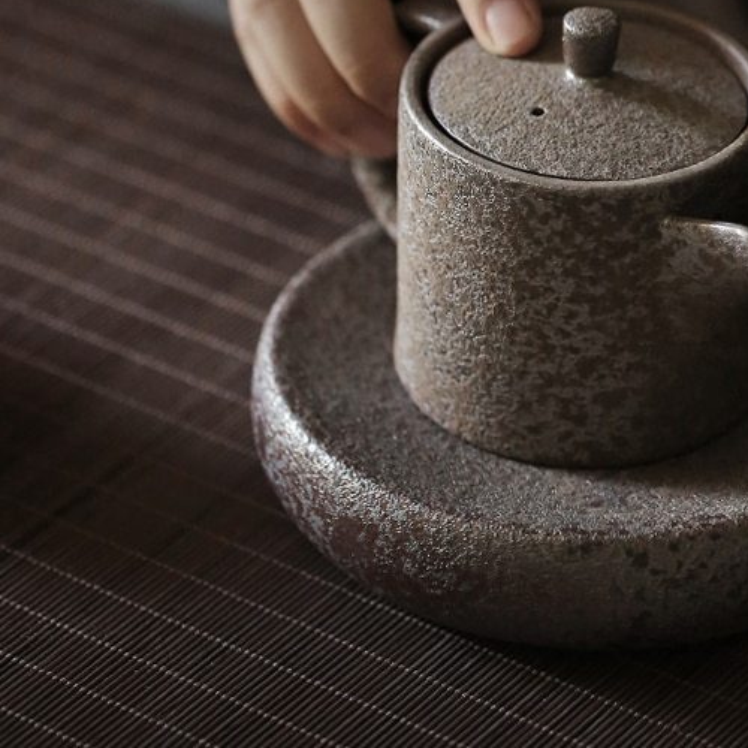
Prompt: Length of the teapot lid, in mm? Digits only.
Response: 67

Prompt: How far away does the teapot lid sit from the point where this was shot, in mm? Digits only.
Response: 602

